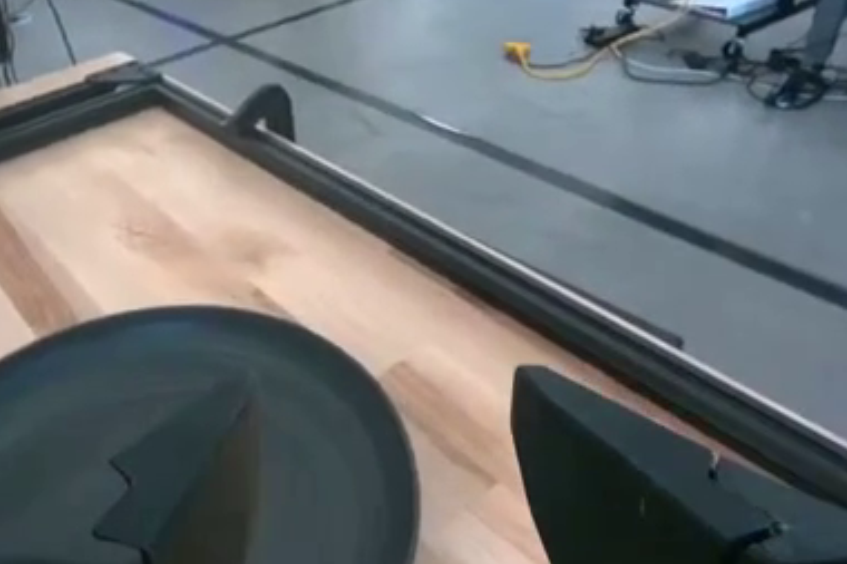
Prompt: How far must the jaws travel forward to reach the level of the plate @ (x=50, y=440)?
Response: 0.222 m.

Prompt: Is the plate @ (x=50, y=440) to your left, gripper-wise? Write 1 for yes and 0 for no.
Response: 1

